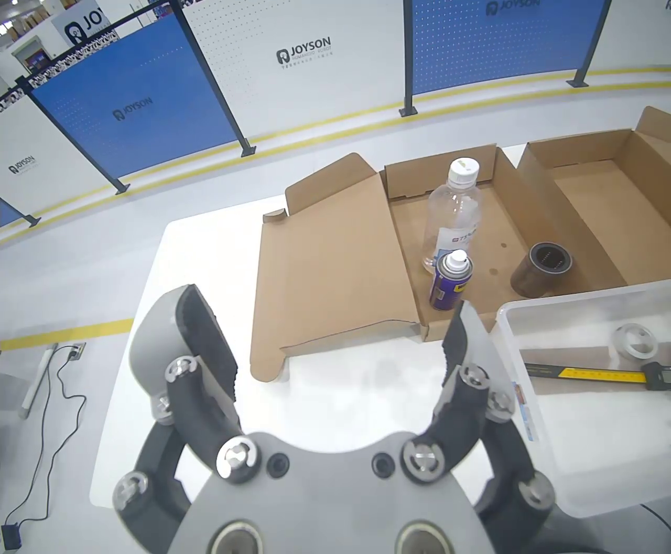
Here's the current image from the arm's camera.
**Question:** I need the actual distance from point (97, 120) to point (319, 277), not the on-screen one. Report lengths in meters. Return JSON.
**Answer:** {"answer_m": 2.96}

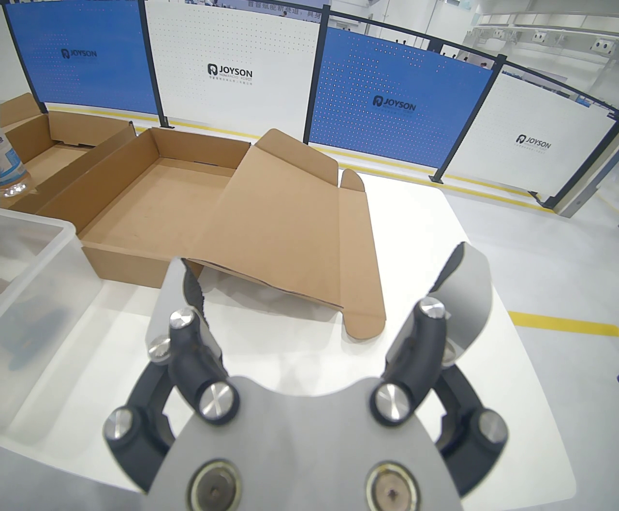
**Question:** I need the actual distance from point (361, 15) to point (356, 113), not the on-screen one. Report lengths in meters. Return JSON.
**Answer:** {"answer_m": 0.77}

